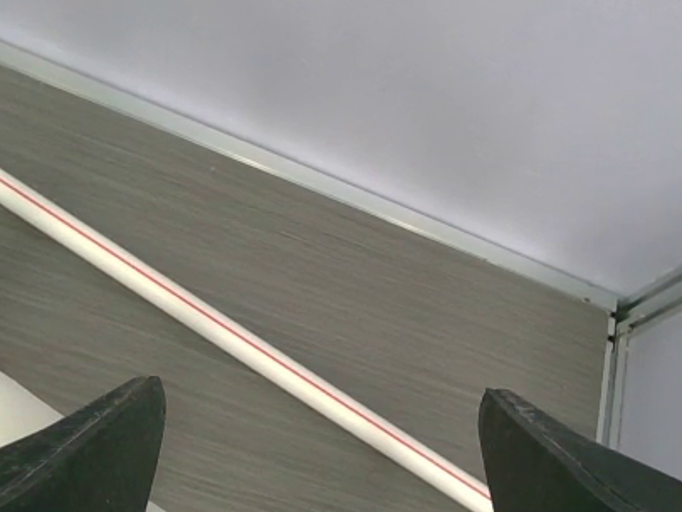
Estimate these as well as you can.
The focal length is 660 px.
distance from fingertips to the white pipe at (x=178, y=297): 42.0 cm
